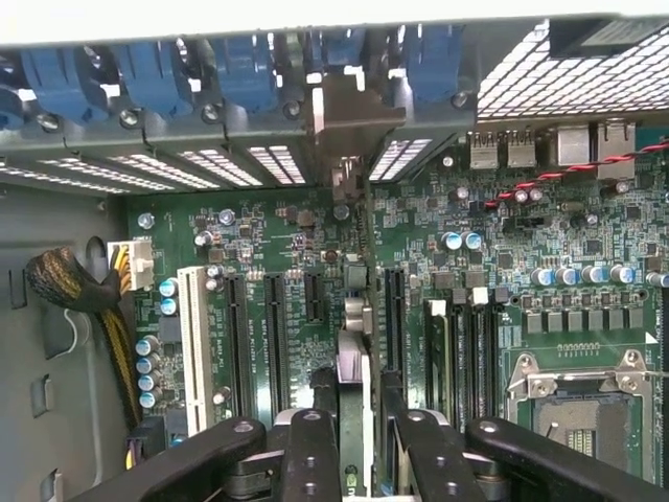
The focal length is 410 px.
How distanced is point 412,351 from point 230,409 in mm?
99

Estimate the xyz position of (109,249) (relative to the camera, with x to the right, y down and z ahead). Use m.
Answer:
(-0.103, -0.003, 0.187)

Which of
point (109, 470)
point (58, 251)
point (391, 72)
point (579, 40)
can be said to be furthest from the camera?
point (109, 470)

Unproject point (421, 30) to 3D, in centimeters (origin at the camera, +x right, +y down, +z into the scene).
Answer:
(1.8, -4.5, 8.2)

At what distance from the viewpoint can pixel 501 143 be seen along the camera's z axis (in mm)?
193

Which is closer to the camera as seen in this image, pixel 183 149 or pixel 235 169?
pixel 183 149

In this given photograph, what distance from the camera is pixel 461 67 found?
0.099 m

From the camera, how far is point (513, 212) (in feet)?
0.682

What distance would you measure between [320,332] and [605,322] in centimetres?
14.6

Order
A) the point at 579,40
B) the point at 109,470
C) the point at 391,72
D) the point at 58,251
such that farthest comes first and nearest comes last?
the point at 109,470, the point at 58,251, the point at 391,72, the point at 579,40

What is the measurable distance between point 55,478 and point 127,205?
0.124m

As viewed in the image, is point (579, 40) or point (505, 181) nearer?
point (579, 40)

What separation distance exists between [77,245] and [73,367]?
0.173 feet

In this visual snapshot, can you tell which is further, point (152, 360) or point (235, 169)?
point (152, 360)

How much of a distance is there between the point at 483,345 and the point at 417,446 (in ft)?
0.436

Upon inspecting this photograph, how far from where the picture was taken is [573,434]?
0.212m

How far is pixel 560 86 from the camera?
0.446 ft

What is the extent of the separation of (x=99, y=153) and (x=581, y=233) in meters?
0.215

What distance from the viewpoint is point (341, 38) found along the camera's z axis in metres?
0.087

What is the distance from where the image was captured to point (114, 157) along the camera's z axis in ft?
0.380

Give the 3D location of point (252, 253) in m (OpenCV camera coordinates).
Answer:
(-0.041, -0.001, 0.210)

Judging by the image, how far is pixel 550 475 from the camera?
8.3 centimetres

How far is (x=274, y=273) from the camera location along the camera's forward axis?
0.207 m
